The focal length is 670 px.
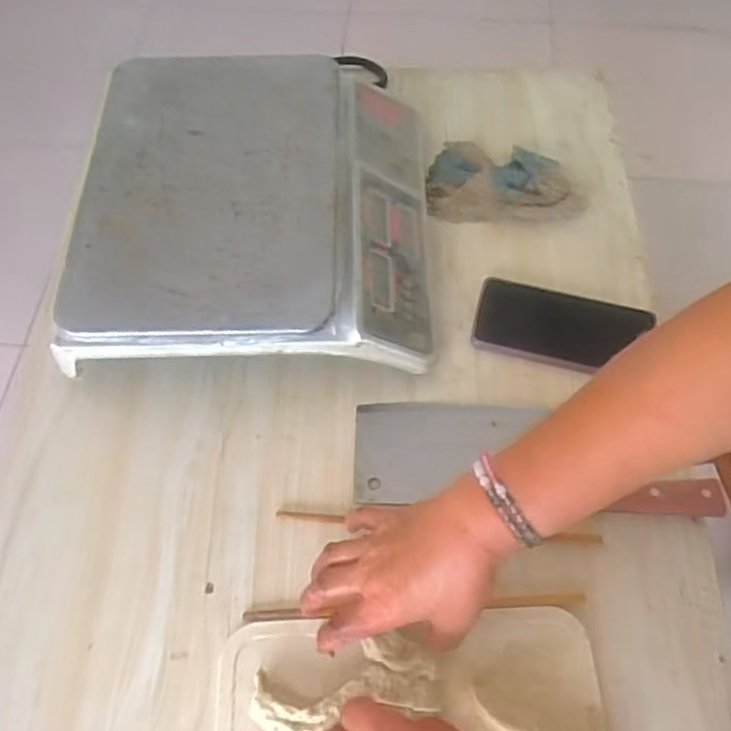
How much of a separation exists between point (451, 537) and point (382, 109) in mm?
469

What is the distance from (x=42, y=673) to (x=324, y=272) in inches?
14.53

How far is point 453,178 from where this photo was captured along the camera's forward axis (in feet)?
2.34

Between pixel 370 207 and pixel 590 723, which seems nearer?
pixel 590 723

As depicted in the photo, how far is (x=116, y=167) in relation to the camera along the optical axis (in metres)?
0.59

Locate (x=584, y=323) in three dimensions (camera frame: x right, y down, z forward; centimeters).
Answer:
(20.2, -3.9, 61.3)

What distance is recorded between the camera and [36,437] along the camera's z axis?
1.880 feet

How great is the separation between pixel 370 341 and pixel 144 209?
0.740ft

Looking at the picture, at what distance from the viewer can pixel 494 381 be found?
60.0 cm

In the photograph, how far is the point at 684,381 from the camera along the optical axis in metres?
0.37

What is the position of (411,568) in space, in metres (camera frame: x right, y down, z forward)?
(0.029, 0.128, 0.419)

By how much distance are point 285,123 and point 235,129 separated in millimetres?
47

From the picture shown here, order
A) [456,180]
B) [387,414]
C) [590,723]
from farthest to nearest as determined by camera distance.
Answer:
[456,180] → [387,414] → [590,723]

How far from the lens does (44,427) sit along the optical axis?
1.890ft

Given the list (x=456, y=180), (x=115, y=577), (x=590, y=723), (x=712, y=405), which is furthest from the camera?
(x=456, y=180)

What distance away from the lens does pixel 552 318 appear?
618 mm

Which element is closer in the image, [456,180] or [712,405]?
[712,405]

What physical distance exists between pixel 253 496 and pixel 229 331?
142 millimetres

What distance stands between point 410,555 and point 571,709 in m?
0.18

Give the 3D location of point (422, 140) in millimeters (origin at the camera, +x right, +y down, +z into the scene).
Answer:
(61, -241, 711)

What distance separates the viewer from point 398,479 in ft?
1.84

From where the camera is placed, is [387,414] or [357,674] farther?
[387,414]

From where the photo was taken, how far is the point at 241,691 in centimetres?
48.4
